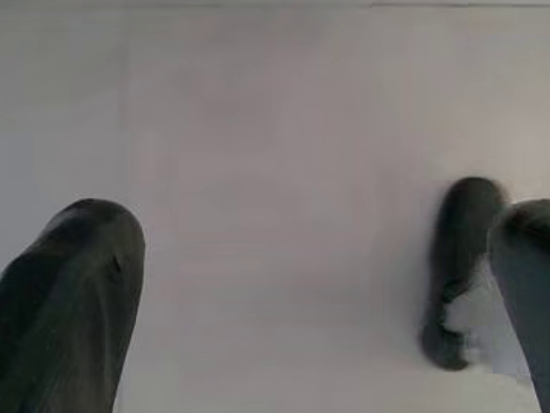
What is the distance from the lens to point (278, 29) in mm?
629

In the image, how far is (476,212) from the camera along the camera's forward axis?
23.18 inches

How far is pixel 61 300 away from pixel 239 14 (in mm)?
603

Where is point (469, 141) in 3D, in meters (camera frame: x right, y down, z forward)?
(0.192, -0.064, 0.602)

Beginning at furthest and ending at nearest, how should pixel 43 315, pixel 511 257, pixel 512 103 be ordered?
pixel 512 103, pixel 511 257, pixel 43 315

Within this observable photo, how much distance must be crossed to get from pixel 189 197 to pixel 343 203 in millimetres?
160

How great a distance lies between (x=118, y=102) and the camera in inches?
25.85

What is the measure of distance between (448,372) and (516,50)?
1.067ft

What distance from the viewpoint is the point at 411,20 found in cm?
60.9

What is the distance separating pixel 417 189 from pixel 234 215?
18.6cm

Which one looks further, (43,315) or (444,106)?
(444,106)

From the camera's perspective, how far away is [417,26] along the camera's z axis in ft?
1.995

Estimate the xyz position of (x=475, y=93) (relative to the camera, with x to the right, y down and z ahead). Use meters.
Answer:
(0.198, -0.112, 0.601)

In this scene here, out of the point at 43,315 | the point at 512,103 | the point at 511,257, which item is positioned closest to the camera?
the point at 43,315

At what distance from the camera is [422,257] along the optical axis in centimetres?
60.6

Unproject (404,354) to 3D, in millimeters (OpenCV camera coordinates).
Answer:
(129, 148, 609)

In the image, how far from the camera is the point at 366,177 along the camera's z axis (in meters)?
0.614

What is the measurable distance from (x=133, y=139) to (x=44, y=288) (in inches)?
23.57

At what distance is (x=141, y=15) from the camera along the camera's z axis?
0.653 metres

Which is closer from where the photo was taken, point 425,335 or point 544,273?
point 544,273

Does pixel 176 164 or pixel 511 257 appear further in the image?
pixel 176 164

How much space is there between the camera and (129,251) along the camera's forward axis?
9.2 cm

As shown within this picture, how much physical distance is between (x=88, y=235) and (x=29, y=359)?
0.023m
